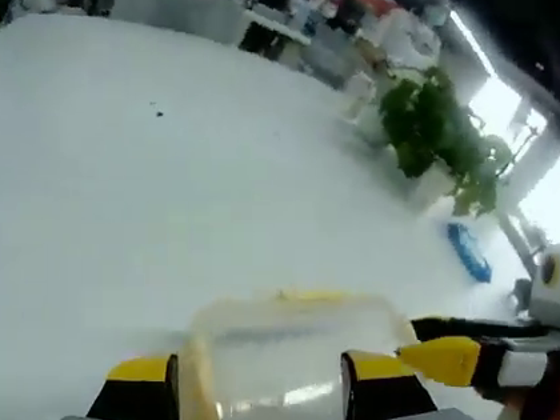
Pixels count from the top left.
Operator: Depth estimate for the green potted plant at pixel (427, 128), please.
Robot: 19.8 inches
